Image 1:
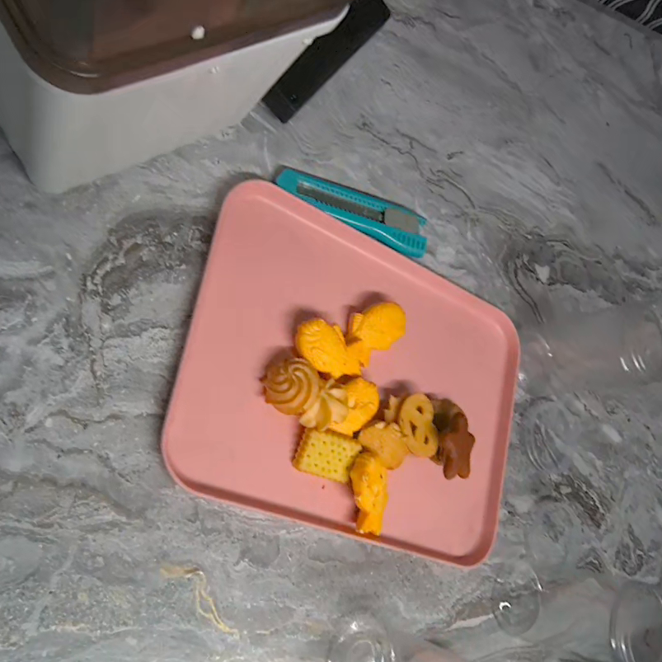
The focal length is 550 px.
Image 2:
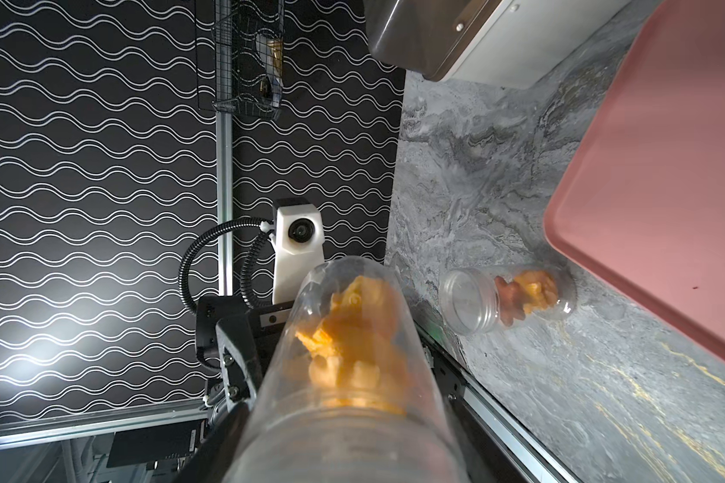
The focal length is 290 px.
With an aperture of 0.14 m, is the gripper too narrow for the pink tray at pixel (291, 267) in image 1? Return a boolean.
True

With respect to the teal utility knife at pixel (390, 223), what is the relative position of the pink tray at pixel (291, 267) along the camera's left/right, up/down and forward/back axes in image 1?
Left: 0.084 m / down: 0.044 m / back: 0.039 m.

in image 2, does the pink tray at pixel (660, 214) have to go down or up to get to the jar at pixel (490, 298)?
Down.

